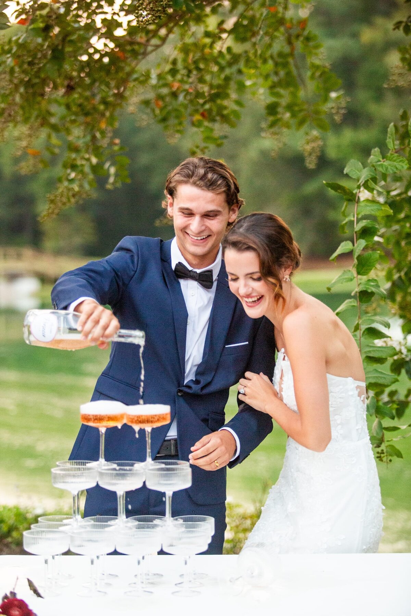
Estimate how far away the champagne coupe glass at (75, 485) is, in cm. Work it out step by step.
Endpoints: (74, 465), (74, 526)
True span ≈ 13.7 cm
Apparent span = 526 - 465 = 61 px
Focal length ≈ 2110 px
Distance from the camera = focal length × true span / apparent span = 2110 × 13.7 / 61 = 473.9 cm
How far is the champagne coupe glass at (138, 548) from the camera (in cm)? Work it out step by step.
Endpoints: (139, 522), (139, 596)
True span ≈ 16.1 cm
Apparent span = 596 - 522 = 74 px
Distance from the camera = focal length × true span / apparent span = 2110 × 16.1 / 74 = 459.1 cm
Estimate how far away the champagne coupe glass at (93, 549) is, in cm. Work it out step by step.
Endpoints: (89, 527), (89, 596)
True span ≈ 15.1 cm
Apparent span = 596 - 527 = 69 px
Distance from the camera = focal length × true span / apparent span = 2110 × 15.1 / 69 = 461.8 cm
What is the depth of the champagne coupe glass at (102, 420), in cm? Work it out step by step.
Endpoints: (102, 400), (102, 466)
True span ≈ 14.7 cm
Apparent span = 466 - 400 = 66 px
Distance from the camera = focal length × true span / apparent span = 2110 × 14.7 / 66 = 470.0 cm
